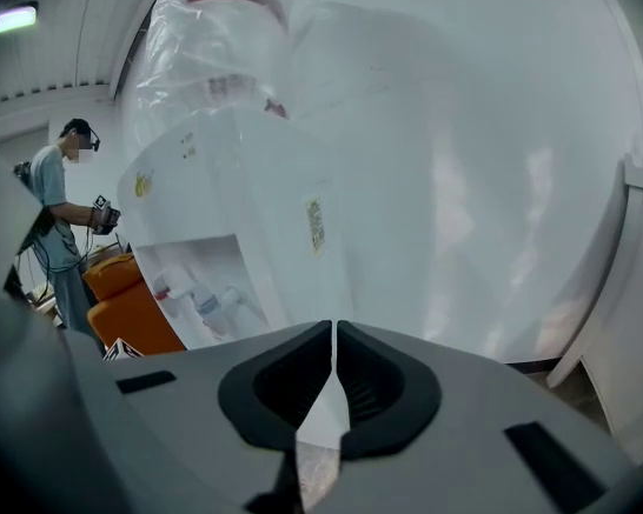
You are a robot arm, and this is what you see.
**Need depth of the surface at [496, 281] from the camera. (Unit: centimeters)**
32.2 cm

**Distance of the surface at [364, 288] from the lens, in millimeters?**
478 mm

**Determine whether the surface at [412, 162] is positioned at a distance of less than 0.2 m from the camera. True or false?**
false

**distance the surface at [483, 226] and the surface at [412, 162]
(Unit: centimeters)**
21.2 cm

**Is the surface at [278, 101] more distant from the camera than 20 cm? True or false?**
true

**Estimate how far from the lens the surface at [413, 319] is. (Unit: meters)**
0.457 m

